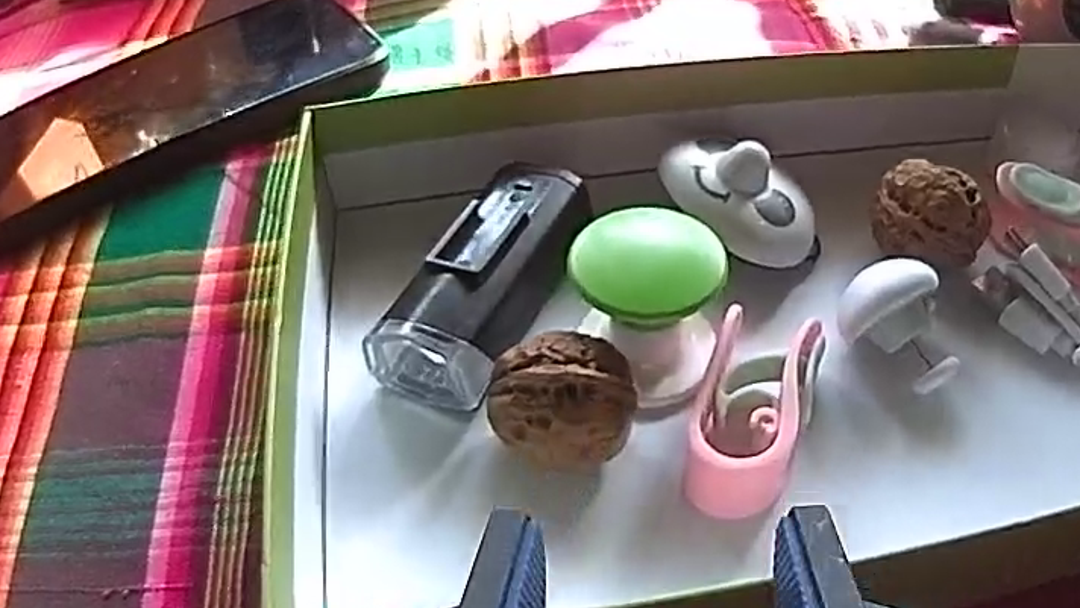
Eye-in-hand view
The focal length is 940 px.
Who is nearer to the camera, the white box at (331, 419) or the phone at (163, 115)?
The white box.
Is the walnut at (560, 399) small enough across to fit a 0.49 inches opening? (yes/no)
No.
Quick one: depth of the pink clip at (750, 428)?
Around 18.6 centimeters.
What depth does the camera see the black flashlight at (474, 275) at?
Around 20.0 centimeters.
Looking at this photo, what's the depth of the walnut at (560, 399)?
Around 18.1 centimeters.
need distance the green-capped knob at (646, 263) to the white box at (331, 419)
Around 7.8 centimeters.
